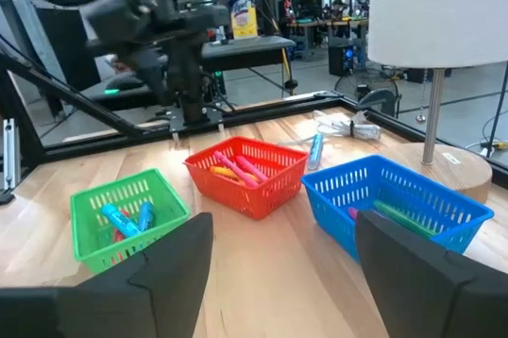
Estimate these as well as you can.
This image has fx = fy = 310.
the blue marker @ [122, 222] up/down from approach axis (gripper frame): Down 12.5 cm.
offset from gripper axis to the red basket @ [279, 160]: Right 2.3 cm, then down 8.8 cm.
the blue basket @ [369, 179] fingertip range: 30.8 cm.
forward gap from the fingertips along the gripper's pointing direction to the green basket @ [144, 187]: 29.8 cm.
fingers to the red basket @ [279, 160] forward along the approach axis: 33.4 cm.
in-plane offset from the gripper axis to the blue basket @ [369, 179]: Right 13.2 cm, then down 8.9 cm.
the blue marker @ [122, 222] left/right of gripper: Left.
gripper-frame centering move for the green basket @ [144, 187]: Left 16.8 cm, then down 11.5 cm.
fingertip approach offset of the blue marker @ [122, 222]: 21.8 cm.
